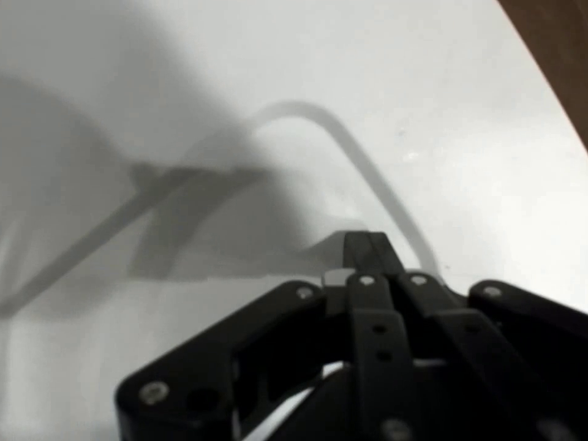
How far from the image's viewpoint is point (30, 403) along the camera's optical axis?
16.7 cm

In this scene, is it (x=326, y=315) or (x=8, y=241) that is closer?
(x=326, y=315)

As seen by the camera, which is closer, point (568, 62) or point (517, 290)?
point (517, 290)

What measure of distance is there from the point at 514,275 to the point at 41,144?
0.665ft

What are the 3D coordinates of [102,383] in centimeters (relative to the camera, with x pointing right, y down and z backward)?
(-7.4, 6.3, -17.2)

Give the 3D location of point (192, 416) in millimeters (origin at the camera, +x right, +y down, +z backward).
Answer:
(-20, 38, -86)

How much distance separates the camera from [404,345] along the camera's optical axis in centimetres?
9.4

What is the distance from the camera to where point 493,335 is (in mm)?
97

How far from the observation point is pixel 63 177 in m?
0.17

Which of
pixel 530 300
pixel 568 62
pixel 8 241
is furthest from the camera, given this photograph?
pixel 568 62

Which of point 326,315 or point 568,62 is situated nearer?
point 326,315

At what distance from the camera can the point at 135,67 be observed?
16.7cm

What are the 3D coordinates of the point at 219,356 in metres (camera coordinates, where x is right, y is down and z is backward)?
(-0.016, 0.029, -0.096)

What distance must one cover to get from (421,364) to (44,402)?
14.6cm

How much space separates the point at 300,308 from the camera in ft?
0.37

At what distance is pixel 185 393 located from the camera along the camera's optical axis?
8.6cm

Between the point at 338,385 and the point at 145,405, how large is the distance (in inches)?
1.46

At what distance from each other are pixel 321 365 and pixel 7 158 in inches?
5.27

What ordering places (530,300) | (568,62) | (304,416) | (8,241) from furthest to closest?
(568,62) → (8,241) → (530,300) → (304,416)

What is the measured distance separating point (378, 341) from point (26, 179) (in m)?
0.14

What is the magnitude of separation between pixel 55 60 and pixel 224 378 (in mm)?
136

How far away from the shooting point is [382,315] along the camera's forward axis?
10.4 centimetres

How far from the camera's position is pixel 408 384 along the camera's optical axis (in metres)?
0.08
